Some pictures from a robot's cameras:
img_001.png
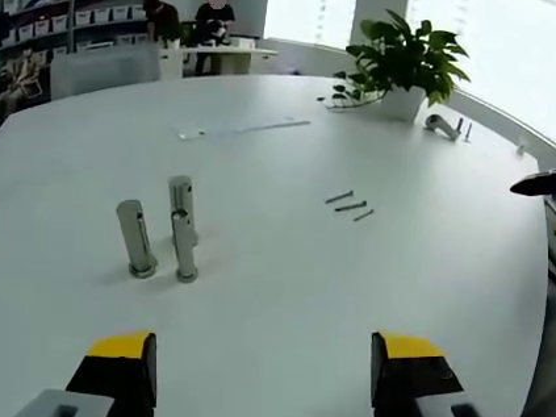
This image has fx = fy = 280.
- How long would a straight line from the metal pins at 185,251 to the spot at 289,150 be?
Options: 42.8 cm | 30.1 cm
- 30.1 cm
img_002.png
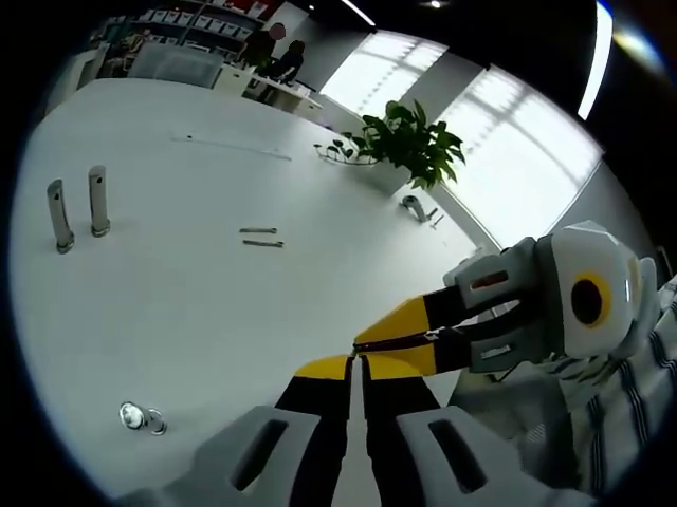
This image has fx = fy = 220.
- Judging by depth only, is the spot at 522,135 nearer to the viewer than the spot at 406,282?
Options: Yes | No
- No
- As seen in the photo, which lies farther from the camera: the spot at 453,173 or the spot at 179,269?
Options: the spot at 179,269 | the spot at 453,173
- the spot at 453,173
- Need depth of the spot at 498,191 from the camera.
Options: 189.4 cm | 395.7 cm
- 189.4 cm
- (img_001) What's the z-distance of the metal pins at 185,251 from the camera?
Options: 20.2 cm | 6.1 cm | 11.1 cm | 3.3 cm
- 20.2 cm
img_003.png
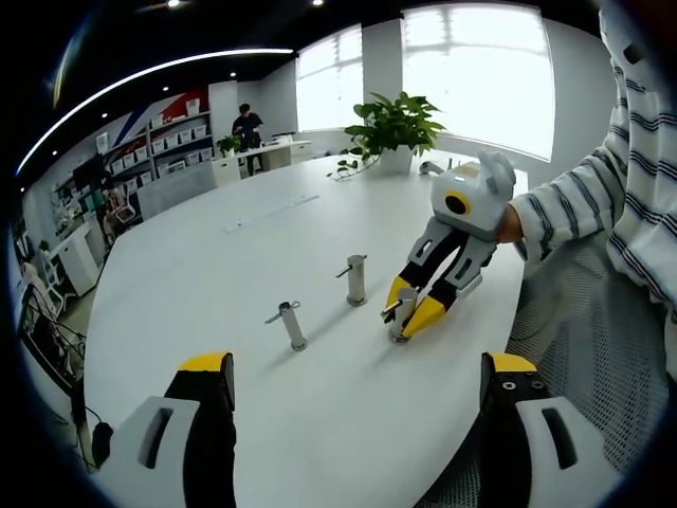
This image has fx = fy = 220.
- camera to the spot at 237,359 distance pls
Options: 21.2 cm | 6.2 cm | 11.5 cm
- 21.2 cm
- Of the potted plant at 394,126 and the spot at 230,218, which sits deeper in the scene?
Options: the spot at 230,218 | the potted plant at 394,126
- the potted plant at 394,126
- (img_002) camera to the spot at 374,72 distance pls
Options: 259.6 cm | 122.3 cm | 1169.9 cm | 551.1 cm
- 259.6 cm
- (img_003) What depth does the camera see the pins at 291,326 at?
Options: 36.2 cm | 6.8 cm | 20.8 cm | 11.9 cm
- 20.8 cm
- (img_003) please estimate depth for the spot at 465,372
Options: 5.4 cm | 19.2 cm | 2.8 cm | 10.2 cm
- 19.2 cm
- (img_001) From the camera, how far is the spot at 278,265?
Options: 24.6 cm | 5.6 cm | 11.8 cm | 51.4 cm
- 24.6 cm
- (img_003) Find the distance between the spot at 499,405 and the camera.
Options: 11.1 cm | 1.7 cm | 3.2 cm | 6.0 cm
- 6.0 cm
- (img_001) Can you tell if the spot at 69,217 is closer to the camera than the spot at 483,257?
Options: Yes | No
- Yes
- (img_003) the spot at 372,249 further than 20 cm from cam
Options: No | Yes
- Yes
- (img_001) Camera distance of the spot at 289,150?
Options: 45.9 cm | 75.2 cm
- 45.9 cm
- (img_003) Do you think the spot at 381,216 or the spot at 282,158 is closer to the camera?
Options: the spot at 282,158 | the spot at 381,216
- the spot at 381,216
